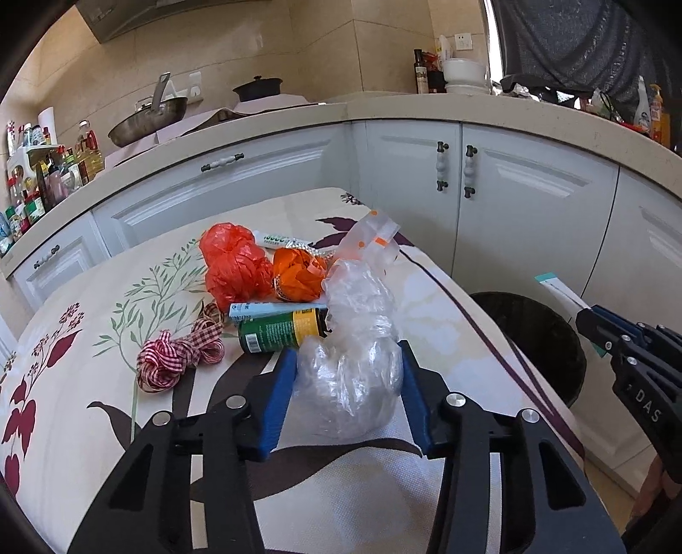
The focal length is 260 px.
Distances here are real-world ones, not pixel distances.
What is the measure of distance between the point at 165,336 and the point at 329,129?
2.475ft

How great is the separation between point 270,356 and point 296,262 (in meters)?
0.067

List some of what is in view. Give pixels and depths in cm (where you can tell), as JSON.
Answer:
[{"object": "wok", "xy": [148, 120], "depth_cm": 50.7}, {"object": "green can", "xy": [278, 330], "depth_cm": 15.1}, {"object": "flowered tablecloth", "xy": [84, 383]}, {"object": "dotted clear bag", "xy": [371, 242]}, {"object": "crumpled clear plastic bag", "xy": [354, 366]}, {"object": "checked ribbon", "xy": [178, 355], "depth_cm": 13.6}]

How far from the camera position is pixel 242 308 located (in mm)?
170

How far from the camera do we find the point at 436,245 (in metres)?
0.674

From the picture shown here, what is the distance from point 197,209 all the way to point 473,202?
2.240 feet

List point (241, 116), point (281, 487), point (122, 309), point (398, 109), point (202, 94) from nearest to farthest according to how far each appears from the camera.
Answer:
point (281, 487)
point (122, 309)
point (398, 109)
point (241, 116)
point (202, 94)

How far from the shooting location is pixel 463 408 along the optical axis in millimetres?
69

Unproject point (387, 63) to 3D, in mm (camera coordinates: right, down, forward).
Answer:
(161, -837, 707)

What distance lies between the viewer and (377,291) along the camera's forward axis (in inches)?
4.79

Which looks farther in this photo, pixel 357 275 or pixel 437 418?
pixel 357 275

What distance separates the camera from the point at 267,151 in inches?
24.79

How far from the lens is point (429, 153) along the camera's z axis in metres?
0.546

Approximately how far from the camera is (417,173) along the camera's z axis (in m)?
0.612

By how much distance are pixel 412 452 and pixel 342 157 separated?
827 mm

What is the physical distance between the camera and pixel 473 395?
0.395ft

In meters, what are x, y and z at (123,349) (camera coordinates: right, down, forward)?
(-0.204, 0.058, 0.172)

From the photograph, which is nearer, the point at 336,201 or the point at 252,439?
the point at 252,439
